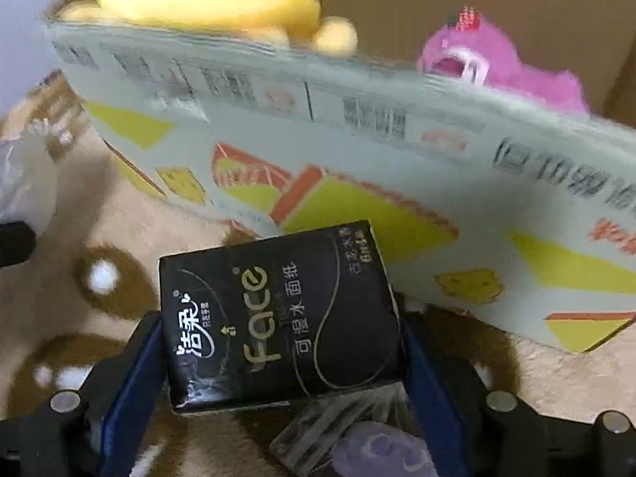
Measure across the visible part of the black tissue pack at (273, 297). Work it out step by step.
Physical size ≈ 4.6 cm
Edges: (263, 239), (293, 402)
Size in the image = √((293 - 263)² + (402 - 239)²) = 166 px
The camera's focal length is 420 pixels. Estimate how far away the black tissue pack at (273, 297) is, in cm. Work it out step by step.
Distance from the camera = focal length × physical size / size in the image = 420 × 4.6 / 166 = 11.6 cm
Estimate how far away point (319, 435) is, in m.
0.149
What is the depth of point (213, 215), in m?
0.193
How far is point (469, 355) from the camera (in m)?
0.155
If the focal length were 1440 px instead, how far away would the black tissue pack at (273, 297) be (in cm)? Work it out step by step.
Distance from the camera = focal length × physical size / size in the image = 1440 × 4.6 / 166 = 39.9 cm
